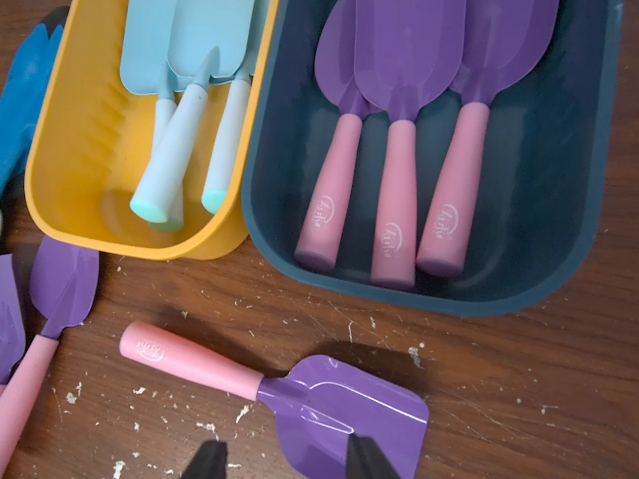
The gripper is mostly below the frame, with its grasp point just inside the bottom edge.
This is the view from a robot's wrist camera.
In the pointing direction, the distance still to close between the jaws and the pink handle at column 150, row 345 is 124 millimetres.
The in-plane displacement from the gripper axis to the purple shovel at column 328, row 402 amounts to 32 millimetres right and 77 millimetres down.
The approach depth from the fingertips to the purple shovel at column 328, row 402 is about 92 millimetres.
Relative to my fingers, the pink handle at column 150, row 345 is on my left.
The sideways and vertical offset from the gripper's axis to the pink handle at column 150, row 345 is 88 millimetres left and 63 millimetres down.
